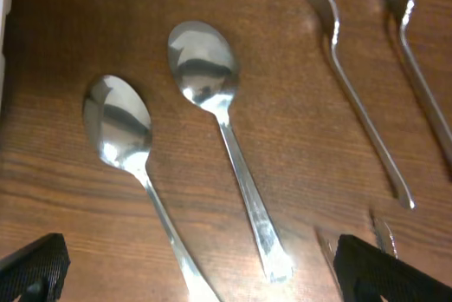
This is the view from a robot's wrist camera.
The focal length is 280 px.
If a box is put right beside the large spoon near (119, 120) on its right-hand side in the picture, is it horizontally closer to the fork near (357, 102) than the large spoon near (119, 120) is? Yes
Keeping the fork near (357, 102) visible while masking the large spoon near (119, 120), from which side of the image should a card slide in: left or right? Left
